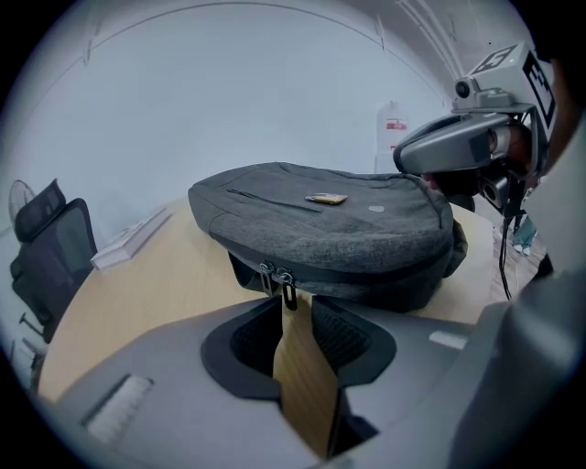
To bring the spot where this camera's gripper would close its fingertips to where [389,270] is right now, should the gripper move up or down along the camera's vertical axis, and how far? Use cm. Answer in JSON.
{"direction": "up", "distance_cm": 2.6}

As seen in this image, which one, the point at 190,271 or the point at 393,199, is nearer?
the point at 190,271

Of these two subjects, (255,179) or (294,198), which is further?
(255,179)

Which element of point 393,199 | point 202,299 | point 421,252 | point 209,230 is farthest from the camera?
point 393,199

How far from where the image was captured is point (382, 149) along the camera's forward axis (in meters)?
1.148

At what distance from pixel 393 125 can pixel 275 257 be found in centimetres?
168.8

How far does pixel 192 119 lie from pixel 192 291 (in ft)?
2.940

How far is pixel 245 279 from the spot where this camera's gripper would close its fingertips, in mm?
64

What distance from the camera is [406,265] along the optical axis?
0.082m

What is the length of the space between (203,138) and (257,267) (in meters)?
0.871

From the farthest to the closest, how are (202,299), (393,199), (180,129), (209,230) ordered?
(180,129) > (393,199) > (209,230) > (202,299)

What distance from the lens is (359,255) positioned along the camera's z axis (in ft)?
0.295

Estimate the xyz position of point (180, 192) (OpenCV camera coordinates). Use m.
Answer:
(-0.674, -0.233, 0.671)

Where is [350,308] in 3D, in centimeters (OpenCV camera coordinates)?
(3.3, 4.5, 7.2)

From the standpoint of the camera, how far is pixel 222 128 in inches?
24.37

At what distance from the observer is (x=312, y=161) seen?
3.102 ft

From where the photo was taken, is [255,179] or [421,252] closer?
[421,252]

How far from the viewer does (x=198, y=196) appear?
190 millimetres

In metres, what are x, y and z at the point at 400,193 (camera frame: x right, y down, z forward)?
(0.179, -0.065, 0.196)

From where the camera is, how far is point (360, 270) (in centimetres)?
8.8

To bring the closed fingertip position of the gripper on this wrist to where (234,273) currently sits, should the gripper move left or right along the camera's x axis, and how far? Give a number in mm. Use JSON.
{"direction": "left", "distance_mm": 76}

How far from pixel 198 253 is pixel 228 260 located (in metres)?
0.068

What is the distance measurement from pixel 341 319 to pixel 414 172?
0.405ft

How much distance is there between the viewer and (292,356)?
7.9 cm

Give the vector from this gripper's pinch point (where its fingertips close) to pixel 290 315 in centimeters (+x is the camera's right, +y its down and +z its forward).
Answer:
(-1.1, 2.0, 0.0)

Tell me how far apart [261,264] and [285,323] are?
54 millimetres

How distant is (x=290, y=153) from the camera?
2.798 feet
